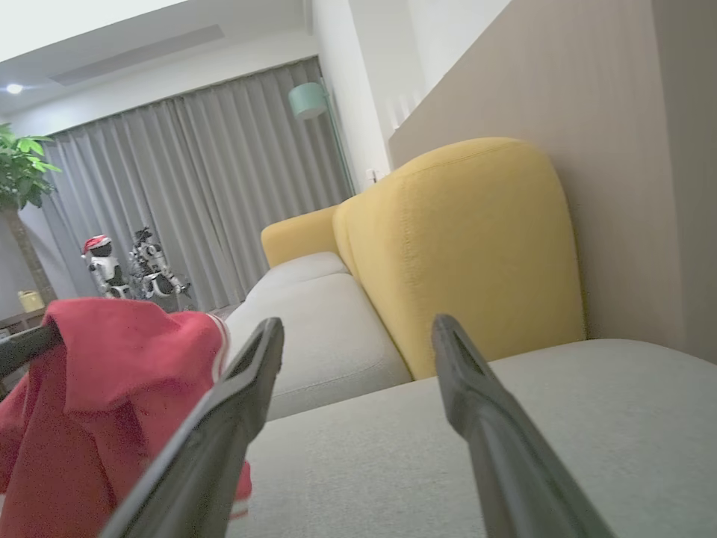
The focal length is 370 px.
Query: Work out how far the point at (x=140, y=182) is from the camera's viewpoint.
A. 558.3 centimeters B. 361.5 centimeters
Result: B
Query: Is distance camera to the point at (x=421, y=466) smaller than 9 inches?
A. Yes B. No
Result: B
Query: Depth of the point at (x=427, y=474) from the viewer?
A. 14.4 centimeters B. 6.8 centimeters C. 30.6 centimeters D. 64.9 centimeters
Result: C
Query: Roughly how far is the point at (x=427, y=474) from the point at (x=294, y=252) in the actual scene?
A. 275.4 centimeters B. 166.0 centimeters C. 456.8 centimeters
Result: A
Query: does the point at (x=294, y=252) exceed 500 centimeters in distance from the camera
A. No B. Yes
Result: A
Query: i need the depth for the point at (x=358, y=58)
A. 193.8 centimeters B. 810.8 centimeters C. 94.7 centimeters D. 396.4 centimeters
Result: A
